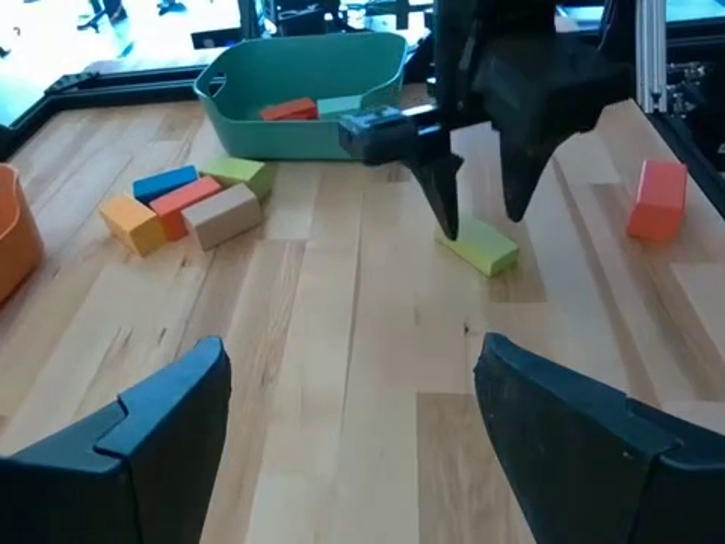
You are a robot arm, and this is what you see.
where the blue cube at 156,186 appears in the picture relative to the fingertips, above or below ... above
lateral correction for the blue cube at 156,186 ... left by 0.152 m
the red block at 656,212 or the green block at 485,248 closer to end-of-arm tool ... the green block
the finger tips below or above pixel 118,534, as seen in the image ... above
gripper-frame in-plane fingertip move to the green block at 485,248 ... right by 0.124 m; down by 0.050 m
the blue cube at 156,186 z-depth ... 0.456 m
